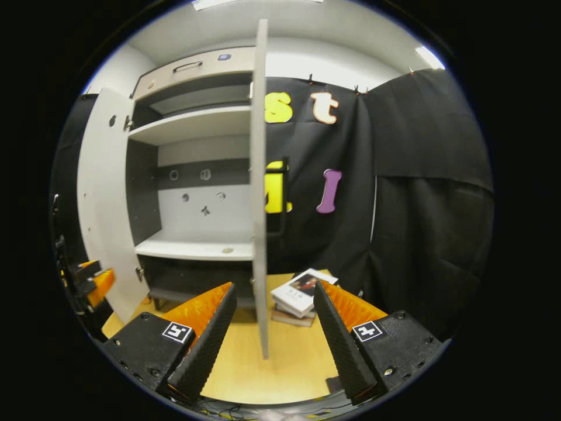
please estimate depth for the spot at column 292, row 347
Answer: Around 40cm
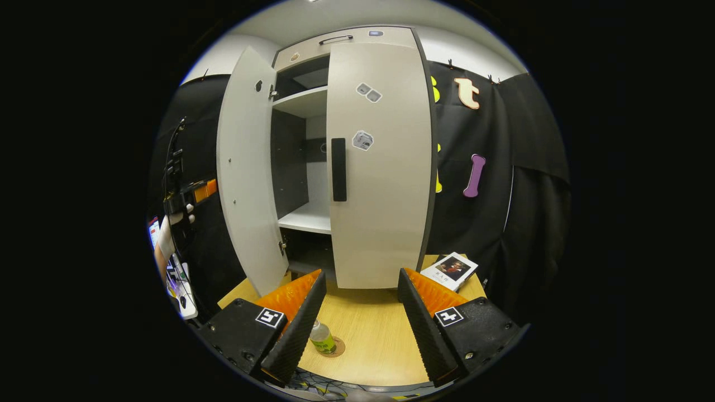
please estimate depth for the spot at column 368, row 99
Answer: Around 31cm
